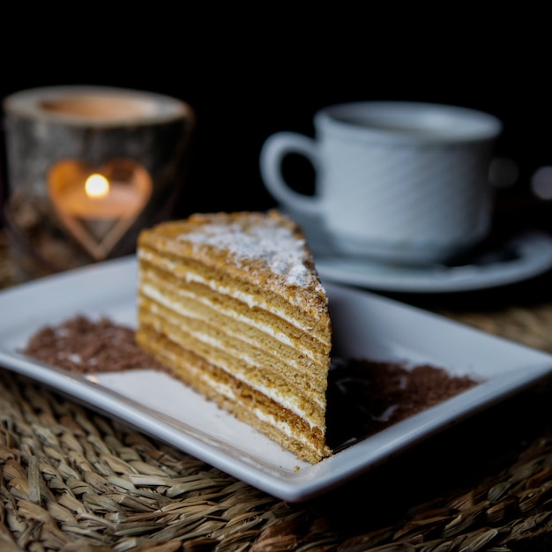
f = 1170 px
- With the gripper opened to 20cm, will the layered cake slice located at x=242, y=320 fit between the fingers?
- yes
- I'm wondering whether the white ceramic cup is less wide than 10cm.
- yes
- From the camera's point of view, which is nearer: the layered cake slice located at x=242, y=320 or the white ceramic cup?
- The layered cake slice is nearer.
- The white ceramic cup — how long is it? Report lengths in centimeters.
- I make the white ceramic cup about 10.5cm.
